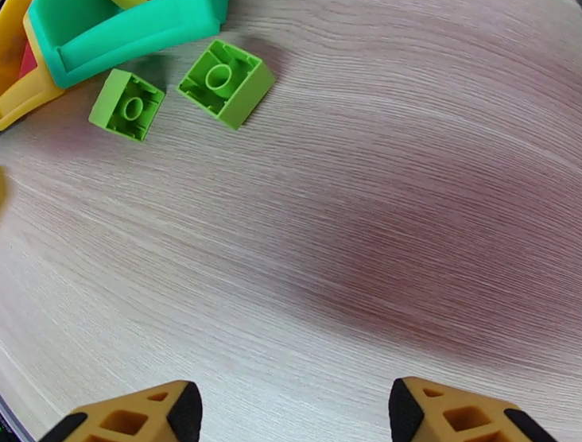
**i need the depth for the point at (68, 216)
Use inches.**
Its depth is about 7.4 inches.

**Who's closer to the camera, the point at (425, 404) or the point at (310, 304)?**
Going with the point at (425, 404).

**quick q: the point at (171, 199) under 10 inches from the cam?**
yep

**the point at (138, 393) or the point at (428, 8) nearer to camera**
The point at (138, 393) is in front.

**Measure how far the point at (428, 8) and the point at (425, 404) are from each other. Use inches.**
That's roughly 6.7 inches.

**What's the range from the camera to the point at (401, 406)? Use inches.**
Looks like 3.1 inches.

